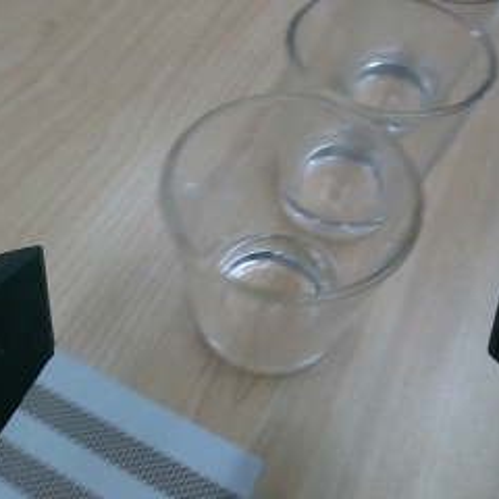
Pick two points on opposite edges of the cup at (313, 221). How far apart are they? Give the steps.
Physical size ≈ 7.0 cm
Endpoints: (182, 262), (419, 189)
Apparent size = √((419 - 182)² + (262 - 189)²) = 248 px
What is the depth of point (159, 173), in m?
0.239
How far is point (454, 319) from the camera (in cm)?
19.8
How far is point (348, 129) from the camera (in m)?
0.154
